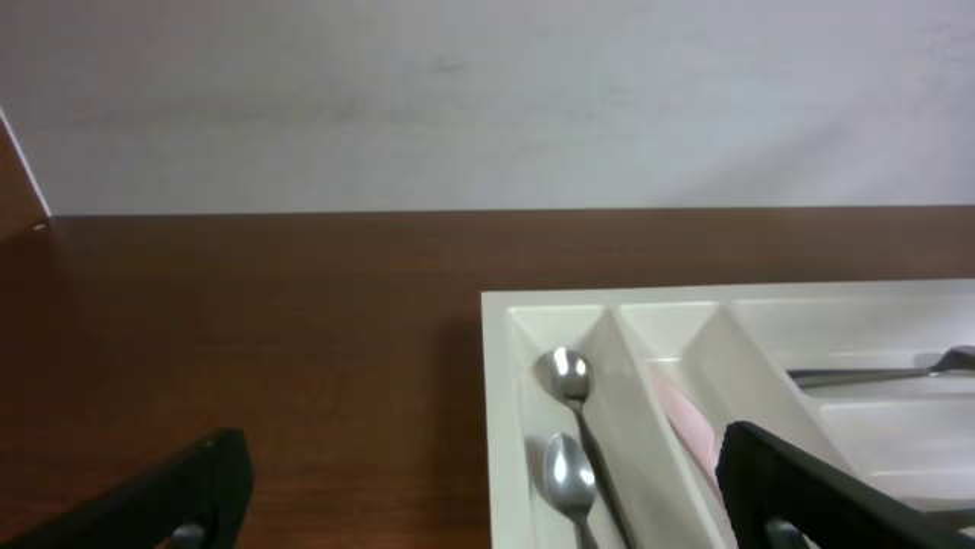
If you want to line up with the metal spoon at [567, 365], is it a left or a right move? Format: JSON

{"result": "right"}

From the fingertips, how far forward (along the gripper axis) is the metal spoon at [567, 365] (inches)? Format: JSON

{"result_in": 8.2}

